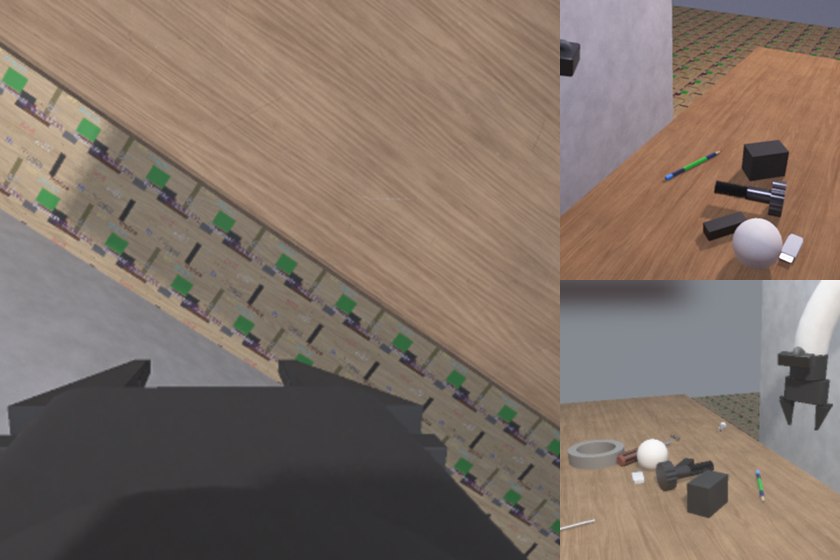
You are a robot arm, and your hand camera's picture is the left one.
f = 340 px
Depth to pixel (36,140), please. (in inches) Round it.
Approximately 32in
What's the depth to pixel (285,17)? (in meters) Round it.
Approximately 0.16m
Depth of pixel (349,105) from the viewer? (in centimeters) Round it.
Approximately 18cm
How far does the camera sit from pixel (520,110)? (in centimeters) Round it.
Approximately 20cm
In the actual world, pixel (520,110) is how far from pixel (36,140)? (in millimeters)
Approximately 1048mm
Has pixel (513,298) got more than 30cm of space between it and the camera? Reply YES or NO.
NO
